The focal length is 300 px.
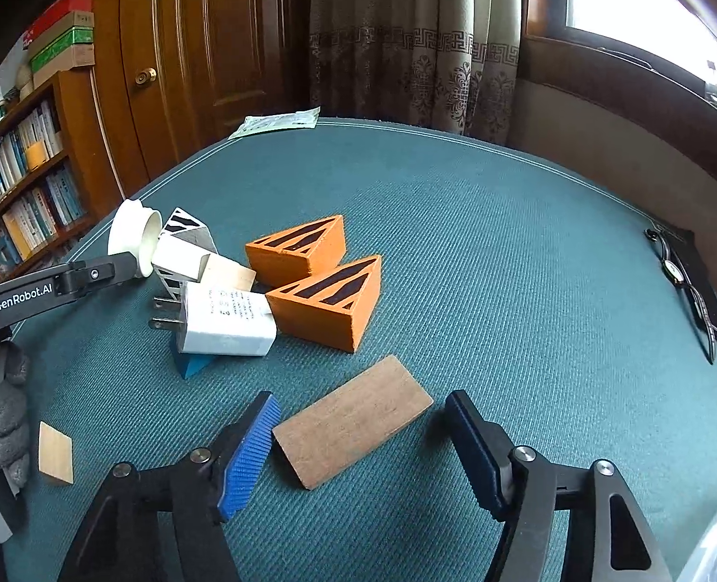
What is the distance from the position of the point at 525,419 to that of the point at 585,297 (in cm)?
10.7

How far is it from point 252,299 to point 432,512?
0.12 m

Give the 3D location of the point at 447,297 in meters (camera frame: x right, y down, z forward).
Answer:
(0.049, 0.003, 0.161)

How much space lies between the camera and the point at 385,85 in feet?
2.04

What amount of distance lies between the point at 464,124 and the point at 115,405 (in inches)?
27.31

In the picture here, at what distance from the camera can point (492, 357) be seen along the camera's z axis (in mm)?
133

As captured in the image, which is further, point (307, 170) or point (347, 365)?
point (307, 170)

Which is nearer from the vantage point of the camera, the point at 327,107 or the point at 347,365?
the point at 347,365

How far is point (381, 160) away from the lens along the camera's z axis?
297 mm

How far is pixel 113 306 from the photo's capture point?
0.550 ft

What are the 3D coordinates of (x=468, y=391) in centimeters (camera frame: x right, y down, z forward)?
(4.9, 4.5, 12.1)

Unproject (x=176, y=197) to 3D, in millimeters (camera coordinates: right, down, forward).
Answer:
(-203, -110, 277)

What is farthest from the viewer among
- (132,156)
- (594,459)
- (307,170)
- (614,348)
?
(132,156)

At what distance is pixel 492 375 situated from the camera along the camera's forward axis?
0.13m

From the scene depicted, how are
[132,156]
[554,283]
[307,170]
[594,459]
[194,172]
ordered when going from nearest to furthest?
[594,459]
[554,283]
[307,170]
[194,172]
[132,156]

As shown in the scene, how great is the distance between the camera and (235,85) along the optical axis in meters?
0.75

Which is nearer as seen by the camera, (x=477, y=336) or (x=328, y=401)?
(x=328, y=401)

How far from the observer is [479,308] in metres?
0.15

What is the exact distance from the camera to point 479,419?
8.8 centimetres

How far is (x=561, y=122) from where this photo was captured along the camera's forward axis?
0.40 m

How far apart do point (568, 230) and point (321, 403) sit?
9.68 inches

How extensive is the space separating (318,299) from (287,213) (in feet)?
0.43

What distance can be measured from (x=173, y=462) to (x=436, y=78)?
72.6 centimetres
